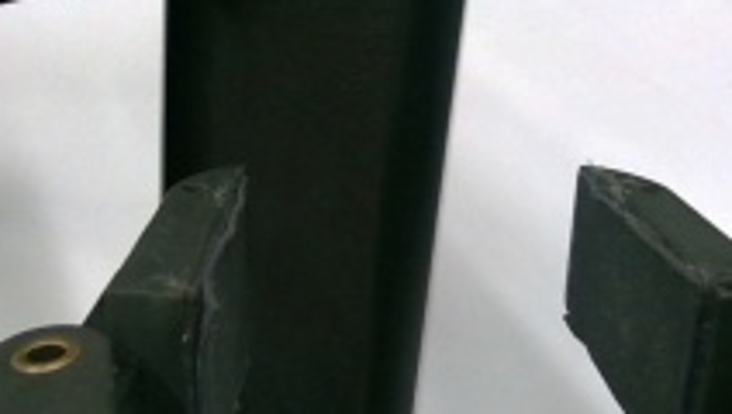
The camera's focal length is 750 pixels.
Relative to the camera, the spot at (481, 332) sits at a depth of 0.251 m.
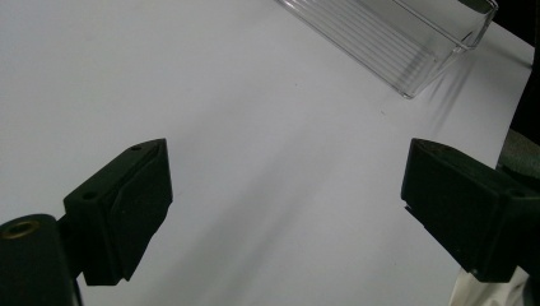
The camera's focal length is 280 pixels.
Relative to the camera, the spot at (37, 154) sits at a depth of 0.183 m.
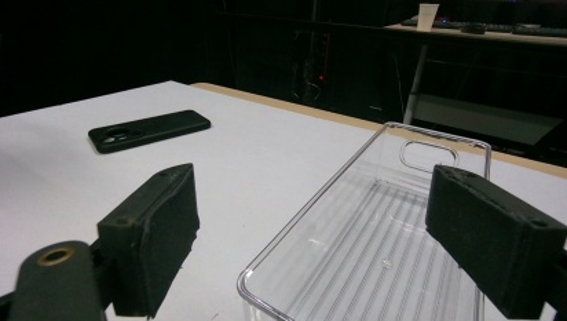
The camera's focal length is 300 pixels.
Relative to the camera, the spot at (467, 194) sits at a depth of 0.080 m.
